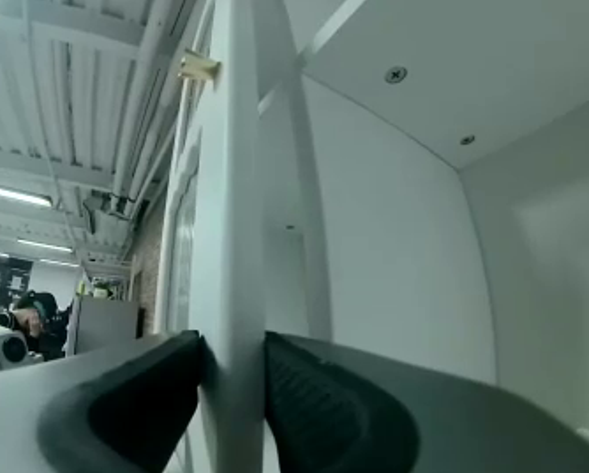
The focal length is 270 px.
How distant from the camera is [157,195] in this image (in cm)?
233.8

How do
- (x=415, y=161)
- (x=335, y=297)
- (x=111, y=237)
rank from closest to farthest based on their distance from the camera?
(x=335, y=297) → (x=415, y=161) → (x=111, y=237)

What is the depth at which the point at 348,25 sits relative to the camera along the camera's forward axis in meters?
0.120

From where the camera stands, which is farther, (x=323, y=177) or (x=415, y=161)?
(x=415, y=161)

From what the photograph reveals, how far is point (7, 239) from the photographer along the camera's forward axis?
104.00 inches

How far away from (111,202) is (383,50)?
2.835 m

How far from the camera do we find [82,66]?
3.766 feet

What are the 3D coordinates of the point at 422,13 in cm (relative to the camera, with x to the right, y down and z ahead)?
(7.5, -11.4, 11.3)

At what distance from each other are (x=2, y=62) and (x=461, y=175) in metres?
2.369

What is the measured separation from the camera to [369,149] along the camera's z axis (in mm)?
167

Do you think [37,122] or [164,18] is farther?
[37,122]

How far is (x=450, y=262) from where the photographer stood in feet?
0.700

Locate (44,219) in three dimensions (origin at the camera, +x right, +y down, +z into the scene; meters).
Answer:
(-3.501, -0.153, 2.741)

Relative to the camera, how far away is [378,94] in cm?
17.0

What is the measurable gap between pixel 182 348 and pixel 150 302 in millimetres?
2106

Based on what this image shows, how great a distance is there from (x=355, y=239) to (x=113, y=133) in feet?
8.109

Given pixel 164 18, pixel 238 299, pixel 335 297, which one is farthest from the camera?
pixel 164 18

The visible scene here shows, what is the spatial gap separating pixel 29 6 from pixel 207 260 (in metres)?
1.693

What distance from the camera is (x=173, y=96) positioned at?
1.152 m

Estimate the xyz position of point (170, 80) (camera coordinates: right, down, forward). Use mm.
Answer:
(-578, -762, 1059)

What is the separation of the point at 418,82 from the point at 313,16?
0.109m

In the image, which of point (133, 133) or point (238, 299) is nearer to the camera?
point (238, 299)

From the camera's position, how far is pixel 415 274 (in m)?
0.171
